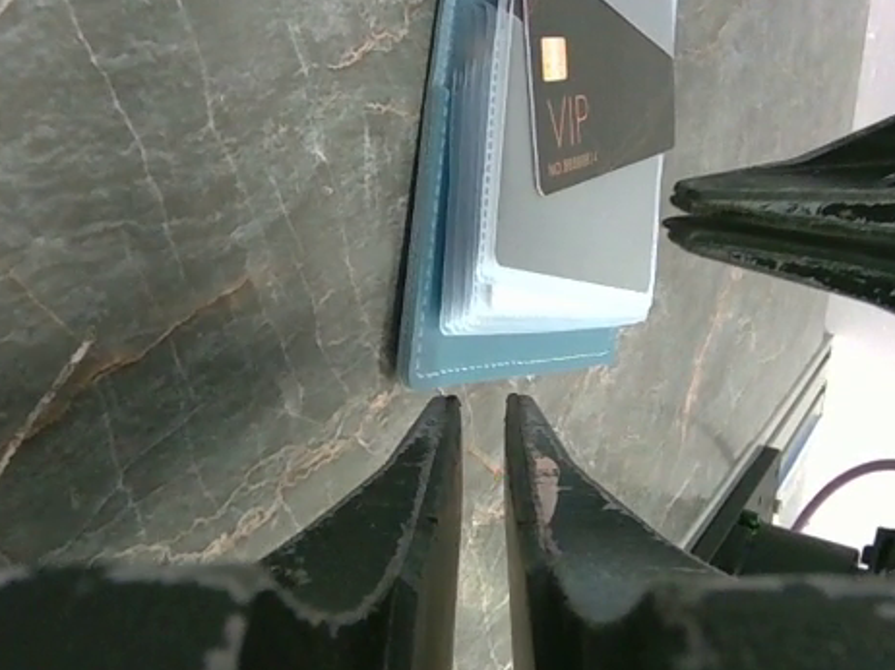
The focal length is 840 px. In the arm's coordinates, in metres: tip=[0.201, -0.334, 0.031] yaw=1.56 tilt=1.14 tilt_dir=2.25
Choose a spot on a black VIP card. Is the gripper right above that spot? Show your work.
Black VIP card: pixel (601, 68)
Where the gripper would land: (374, 393)
Offset right in the image ≈ 0.064 m
Offset up in the image ≈ 0.061 m
Image right, in the arm's axes = (cos(yaw), sin(yaw)) = (cos(1.56), sin(1.56)) = (0.011, 1.000)
Image up, in the arm's axes = (-sin(yaw), cos(yaw)) = (-1.000, 0.011)
Move = offset right × image right + offset up × image up = 0.064 × (0.011, 1.000) + 0.061 × (-1.000, 0.011) = (-0.060, 0.065) m
Target = tip + move = (0.201, -0.334) + (-0.060, 0.065) = (0.141, -0.269) m
Length of the move = √((-0.060)² + 0.065²) = 0.088 m
Lined up (within 0.02 m)? 0.088 ≥ 0.02, so no
